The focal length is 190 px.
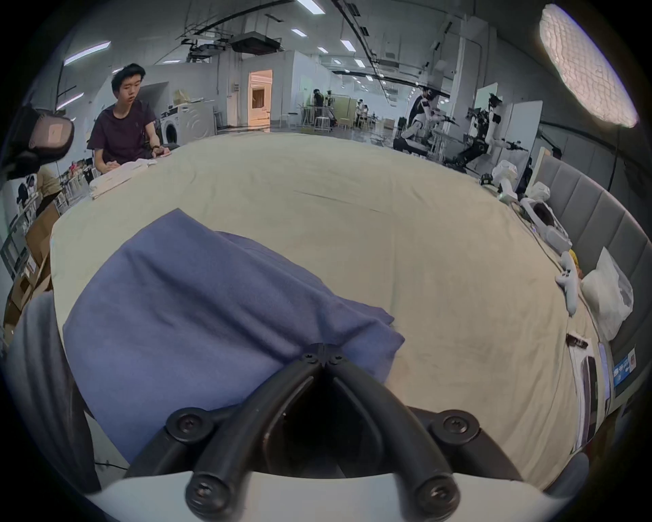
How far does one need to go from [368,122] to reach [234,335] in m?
6.73

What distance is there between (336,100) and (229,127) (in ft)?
12.41

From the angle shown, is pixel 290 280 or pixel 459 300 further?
pixel 459 300

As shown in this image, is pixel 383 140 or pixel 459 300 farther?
pixel 383 140

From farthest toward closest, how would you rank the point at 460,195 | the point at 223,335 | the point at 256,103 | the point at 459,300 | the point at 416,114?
the point at 256,103, the point at 416,114, the point at 460,195, the point at 459,300, the point at 223,335

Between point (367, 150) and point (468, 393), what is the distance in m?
0.79

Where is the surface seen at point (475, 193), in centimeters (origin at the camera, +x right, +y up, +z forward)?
(50.8, 23.0, 50.2)

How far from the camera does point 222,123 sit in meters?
4.96

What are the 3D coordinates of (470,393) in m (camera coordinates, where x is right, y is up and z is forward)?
(0.110, -0.100, 0.097)

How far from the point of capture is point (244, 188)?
0.29m

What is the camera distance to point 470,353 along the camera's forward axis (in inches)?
4.78

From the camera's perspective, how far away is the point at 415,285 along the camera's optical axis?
0.17 metres

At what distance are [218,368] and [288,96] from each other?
7.23 meters

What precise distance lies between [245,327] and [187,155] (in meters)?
0.76

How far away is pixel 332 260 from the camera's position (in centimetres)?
18.6

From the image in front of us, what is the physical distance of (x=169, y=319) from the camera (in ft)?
0.33

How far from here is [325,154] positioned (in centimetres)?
51.8

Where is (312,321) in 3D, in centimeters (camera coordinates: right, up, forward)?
(-0.8, -3.6, 11.2)

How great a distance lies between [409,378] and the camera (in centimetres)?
10.9

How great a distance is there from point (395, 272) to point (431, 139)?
416.3 centimetres

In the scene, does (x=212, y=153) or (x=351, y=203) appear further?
(x=212, y=153)

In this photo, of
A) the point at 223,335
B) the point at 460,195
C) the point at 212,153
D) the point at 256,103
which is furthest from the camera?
the point at 256,103

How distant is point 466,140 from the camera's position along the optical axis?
1754mm
